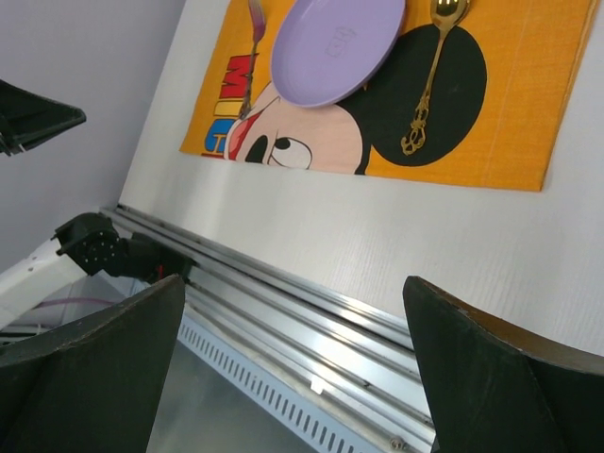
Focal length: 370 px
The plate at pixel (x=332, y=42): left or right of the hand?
right

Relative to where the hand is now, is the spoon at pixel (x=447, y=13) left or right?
right

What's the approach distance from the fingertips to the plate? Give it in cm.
41.9 cm

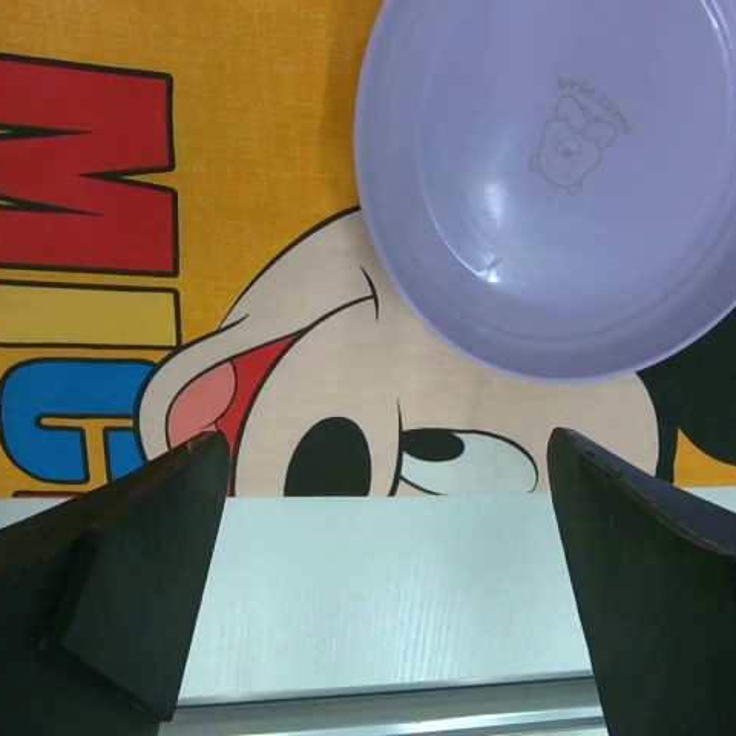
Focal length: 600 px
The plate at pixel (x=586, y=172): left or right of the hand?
right

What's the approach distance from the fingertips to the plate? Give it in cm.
15.0 cm

